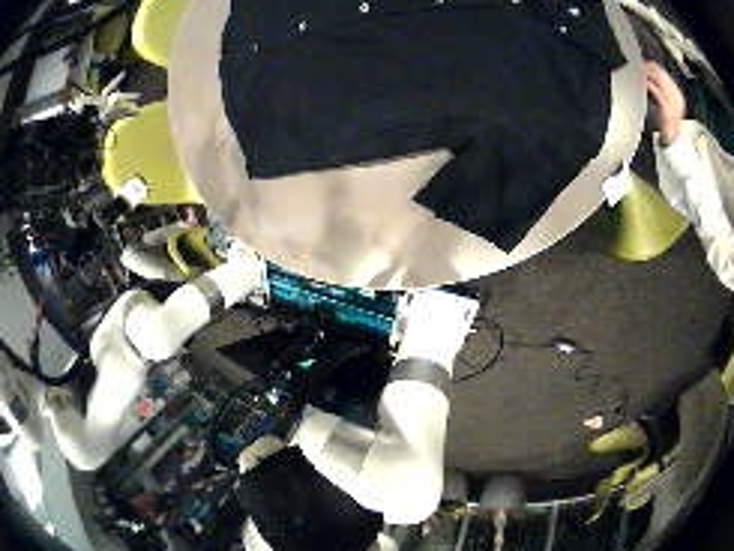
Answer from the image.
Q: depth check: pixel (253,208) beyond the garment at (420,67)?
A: yes
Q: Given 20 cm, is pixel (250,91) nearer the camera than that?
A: no
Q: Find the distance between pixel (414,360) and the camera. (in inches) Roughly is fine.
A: Pixel (414,360) sits about 12 in away.
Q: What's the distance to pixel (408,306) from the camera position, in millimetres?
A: I'd estimate 419 mm.
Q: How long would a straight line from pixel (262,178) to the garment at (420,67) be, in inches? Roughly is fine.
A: They're about 11 in apart.
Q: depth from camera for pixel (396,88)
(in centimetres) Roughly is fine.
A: That's 21 cm.
